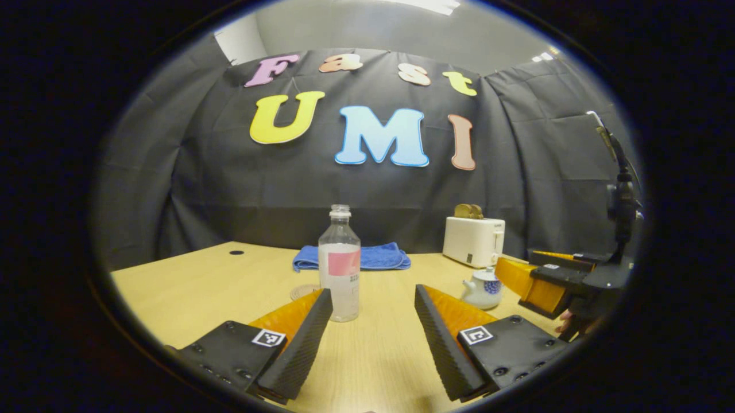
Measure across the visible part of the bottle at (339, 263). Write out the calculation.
True size ≈ 5.9 cm
Opposite edges: (318, 263), (359, 263)
Apparent size = 359 - 318 = 41 px
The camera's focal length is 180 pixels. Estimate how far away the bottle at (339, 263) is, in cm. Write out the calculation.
Depth = focal length * true size / apparent size = 180 * 5.9 / 41 = 25.9 cm
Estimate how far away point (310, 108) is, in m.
0.673
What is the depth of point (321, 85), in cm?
67.9
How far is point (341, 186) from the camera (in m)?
0.684
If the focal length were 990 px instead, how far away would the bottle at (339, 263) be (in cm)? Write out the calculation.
Depth = focal length * true size / apparent size = 990 * 5.9 / 41 = 142.5 cm
